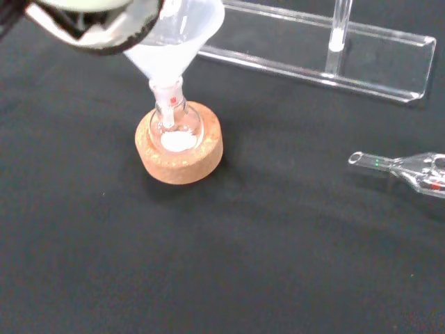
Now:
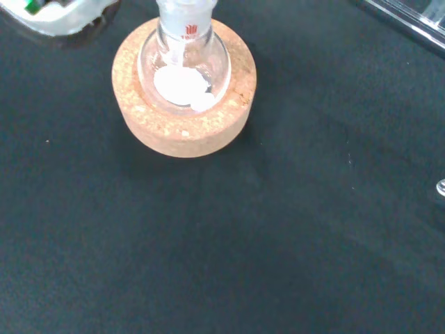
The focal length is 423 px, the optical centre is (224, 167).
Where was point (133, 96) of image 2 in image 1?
[150, 150]
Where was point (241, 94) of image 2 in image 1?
[213, 134]
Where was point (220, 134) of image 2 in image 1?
[205, 160]
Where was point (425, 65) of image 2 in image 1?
[327, 99]
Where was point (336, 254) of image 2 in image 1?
[297, 215]
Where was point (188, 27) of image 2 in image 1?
[171, 99]
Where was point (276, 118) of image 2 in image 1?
[241, 149]
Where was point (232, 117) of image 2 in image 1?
[210, 147]
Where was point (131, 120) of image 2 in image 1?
[151, 164]
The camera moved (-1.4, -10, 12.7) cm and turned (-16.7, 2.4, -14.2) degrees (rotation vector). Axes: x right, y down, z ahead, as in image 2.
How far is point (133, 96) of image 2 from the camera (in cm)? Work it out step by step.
Match in image 1: (150, 150)
Lens distortion: small
Without the rotation = (150, 150) rotated by (16.7, -2.4, 14.2) degrees = (149, 0)
Parallax in y = 0 - 96 = -96 px
Pixels from centre = 0 - 167 = -167 px
Depth = (focal length × move down - pixels from centre × move ahead) / parallax = (423 × (-10) - (-167) × 12.7) / (-96) = (-4230 - (-2120.9)) / (-96) = -2109.1 / (-96) = 22.0 cm
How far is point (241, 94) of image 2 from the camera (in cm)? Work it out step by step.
Match in image 1: (213, 134)
Lens distortion: small
Without the rotation = (213, 134) rotated by (16.7, -2.4, 14.2) degrees = (219, 0)
Parallax in y = 0 - 94 = -94 px
Pixels from centre = 0 - 167 = -167 px
Depth = (focal length × move down - pixels from centre × move ahead) / parallax = (423 × (-10) - (-167) × 12.7) / (-94) = (-4230 - (-2120.9)) / (-94) = -2109.1 / (-94) = 22.4 cm
